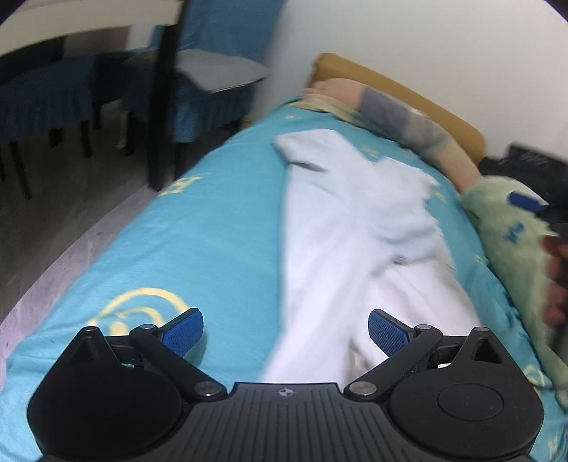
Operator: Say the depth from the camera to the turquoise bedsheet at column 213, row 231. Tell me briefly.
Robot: Looks like 9.8 in.
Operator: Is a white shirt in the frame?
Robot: Yes
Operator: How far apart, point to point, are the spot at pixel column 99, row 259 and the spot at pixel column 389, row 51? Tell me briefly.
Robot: About 48.9 in apart.
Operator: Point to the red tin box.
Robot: I don't see any red tin box in this image.
